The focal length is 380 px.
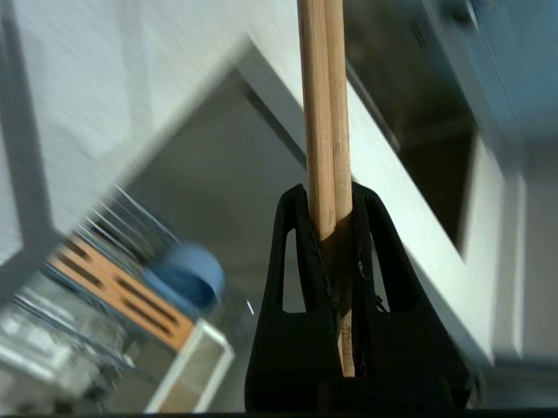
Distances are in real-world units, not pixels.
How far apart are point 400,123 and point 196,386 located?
744mm

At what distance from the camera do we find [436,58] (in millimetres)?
788

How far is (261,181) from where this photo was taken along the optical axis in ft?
1.79

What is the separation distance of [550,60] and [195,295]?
2.867 ft

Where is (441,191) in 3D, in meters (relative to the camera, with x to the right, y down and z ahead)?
(0.329, -0.035, 0.749)

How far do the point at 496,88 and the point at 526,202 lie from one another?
29.2 centimetres

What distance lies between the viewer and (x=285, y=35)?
415 mm

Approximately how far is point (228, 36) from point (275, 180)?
0.722ft

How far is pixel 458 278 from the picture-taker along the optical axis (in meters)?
0.62

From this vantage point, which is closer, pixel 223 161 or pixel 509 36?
pixel 223 161

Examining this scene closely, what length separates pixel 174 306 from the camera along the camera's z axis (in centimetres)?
55.5

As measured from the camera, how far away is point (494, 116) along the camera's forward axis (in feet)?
3.03

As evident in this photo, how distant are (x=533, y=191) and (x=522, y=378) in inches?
15.45

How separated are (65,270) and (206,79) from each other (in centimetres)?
31.1

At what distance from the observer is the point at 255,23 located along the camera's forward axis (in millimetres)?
390

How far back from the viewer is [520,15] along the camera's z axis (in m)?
0.75

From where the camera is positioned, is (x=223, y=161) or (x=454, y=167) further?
(x=454, y=167)

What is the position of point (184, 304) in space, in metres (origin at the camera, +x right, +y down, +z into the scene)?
(-0.141, 0.144, 0.567)

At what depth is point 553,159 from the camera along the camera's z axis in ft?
2.64

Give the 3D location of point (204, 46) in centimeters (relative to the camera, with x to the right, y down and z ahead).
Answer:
(-6.5, -14.1, 33.2)
